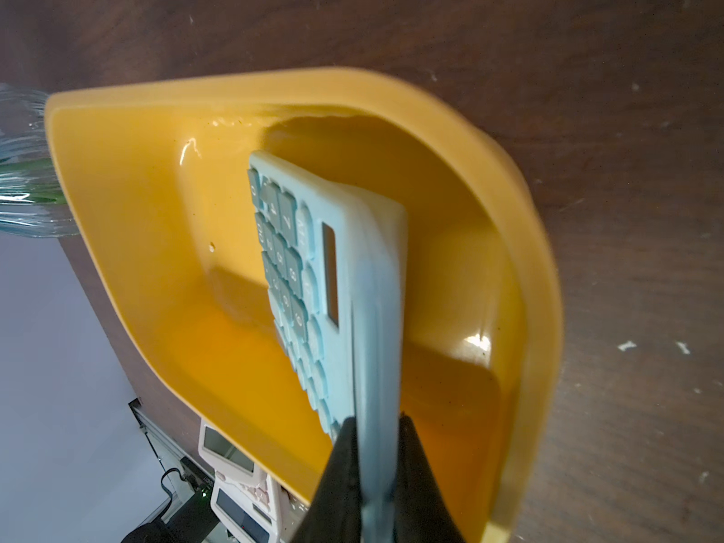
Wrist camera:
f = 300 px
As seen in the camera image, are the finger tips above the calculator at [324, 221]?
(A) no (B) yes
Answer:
(A)
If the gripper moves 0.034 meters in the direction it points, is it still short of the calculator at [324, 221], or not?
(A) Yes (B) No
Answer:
(B)
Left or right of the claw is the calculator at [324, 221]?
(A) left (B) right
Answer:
(A)
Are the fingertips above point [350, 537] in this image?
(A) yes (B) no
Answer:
(A)
